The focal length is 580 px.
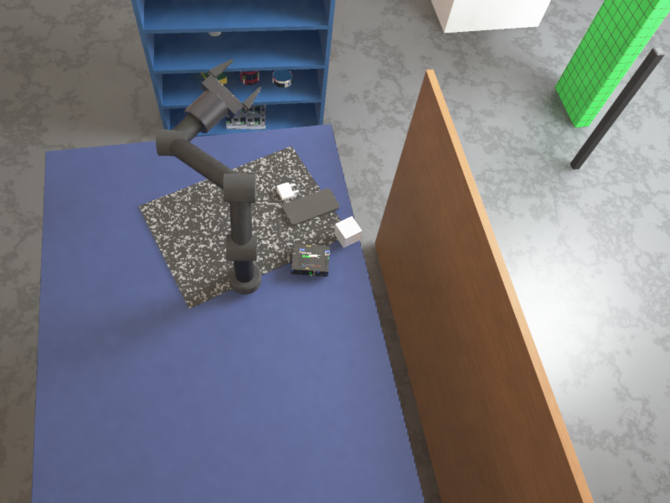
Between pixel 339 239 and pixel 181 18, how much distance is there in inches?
45.65

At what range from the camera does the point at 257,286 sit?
4.564ft

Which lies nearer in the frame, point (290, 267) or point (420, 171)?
point (290, 267)

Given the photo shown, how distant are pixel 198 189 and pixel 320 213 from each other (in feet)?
1.067

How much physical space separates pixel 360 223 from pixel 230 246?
125.5 cm

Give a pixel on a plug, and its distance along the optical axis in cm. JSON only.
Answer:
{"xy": [286, 191], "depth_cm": 153.2}

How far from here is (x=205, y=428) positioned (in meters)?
1.247

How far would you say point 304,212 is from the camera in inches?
59.66

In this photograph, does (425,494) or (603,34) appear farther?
(603,34)

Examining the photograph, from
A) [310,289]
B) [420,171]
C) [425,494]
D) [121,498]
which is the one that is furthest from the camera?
[425,494]

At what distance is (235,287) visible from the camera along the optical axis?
4.509ft

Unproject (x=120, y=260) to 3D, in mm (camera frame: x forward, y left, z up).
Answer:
(1417, 521, -21)

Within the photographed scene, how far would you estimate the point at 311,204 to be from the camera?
153.0 centimetres

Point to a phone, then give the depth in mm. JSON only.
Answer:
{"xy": [310, 206], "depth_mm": 1526}

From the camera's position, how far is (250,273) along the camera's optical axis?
1350mm

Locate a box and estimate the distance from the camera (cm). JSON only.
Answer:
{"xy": [310, 260], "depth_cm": 142.8}

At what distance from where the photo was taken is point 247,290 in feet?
4.517

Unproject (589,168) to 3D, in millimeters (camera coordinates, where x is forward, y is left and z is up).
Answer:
(2698, -1173, 381)

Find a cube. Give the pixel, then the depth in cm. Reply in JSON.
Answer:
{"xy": [347, 231], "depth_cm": 145.3}

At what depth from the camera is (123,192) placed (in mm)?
1510

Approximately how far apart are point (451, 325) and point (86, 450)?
966mm
